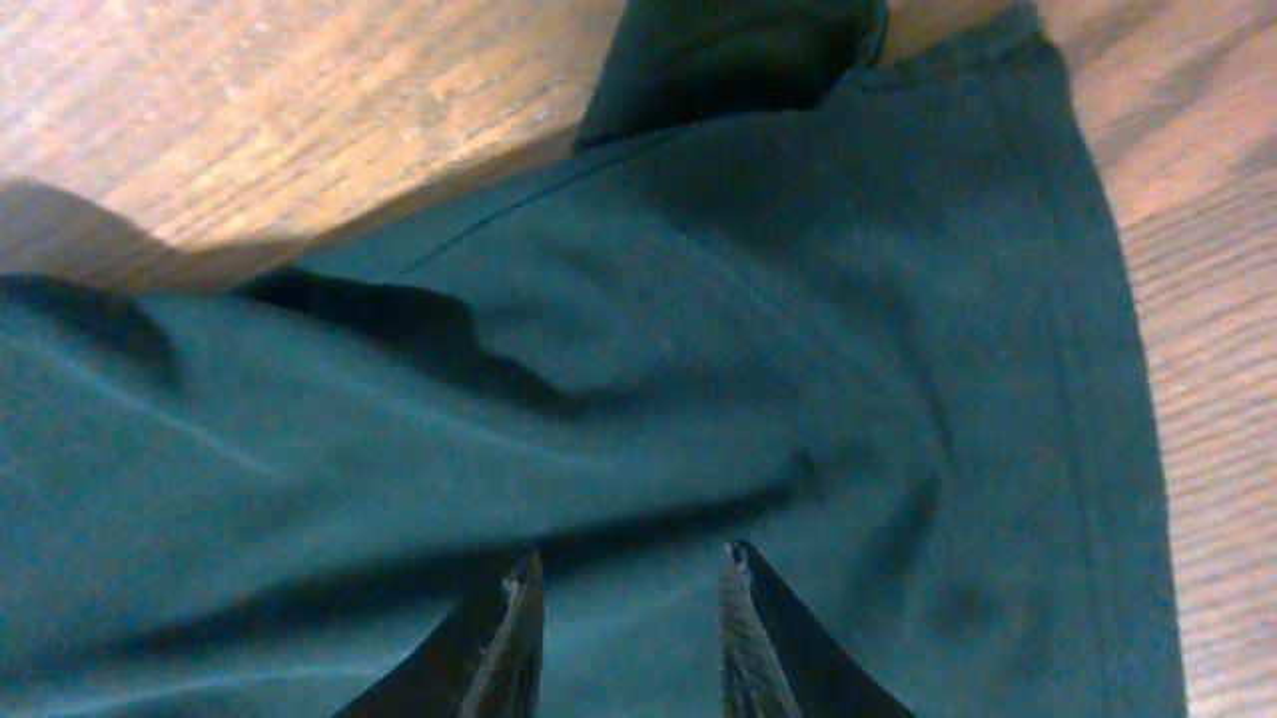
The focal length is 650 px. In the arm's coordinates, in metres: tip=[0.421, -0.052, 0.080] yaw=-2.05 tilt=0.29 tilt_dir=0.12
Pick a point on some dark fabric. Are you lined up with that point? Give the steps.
Dark fabric: at (765, 332)
Where the gripper would land: (686, 422)
Offset right in the image ≈ 0.021 m
Offset up in the image ≈ 0.025 m
Image right, in the arm's axes = (cos(yaw), sin(yaw)) = (cos(-2.05), sin(-2.05)) = (-0.461, -0.887)
Image up, in the arm's axes = (-sin(yaw), cos(yaw)) = (0.887, -0.461)
Move = offset right · image right + offset up · image up = 0.021 · (-0.461, -0.887) + 0.025 · (0.887, -0.461) = (0.012, -0.030) m
Target = tip + move = (0.421, -0.052) + (0.012, -0.030) = (0.433, -0.082) m
Distance to move = √(0.012² + (-0.030)²) = 0.032 m
Lined up (within 0.02 m)? 0.032 ≥ 0.02, so no
